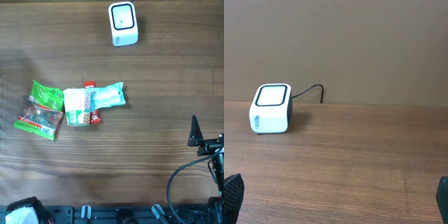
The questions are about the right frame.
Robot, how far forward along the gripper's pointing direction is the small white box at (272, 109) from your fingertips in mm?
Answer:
358 mm
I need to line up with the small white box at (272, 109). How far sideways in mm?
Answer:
162 mm left
